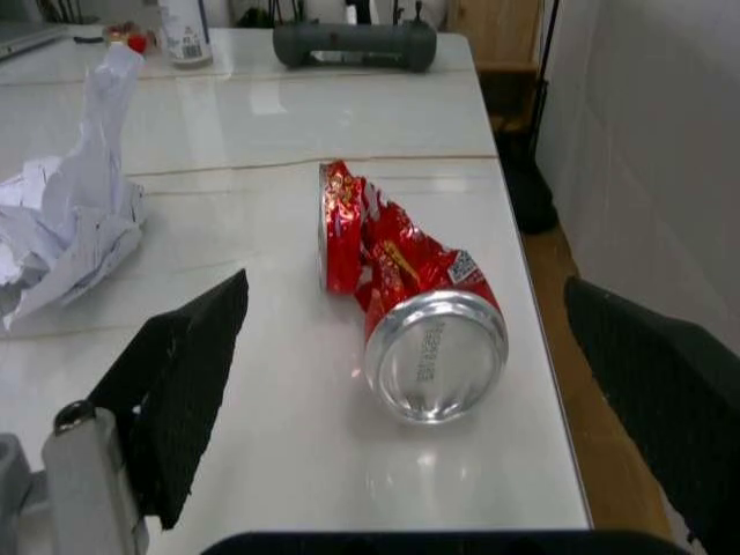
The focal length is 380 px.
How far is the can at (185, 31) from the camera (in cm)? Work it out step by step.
Actual size ≈ 5.6 cm
Edge pixels: (163, 34), (207, 30)
Size in the image = √((207 − 163)² + (34 − 30)²) = 44 px
Depth = focal length × actual size ÷ size in the image = 380 × 5.6 ÷ 44 = 48.4 cm
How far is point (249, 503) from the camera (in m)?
0.145
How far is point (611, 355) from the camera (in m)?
0.099
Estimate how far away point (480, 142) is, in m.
0.353
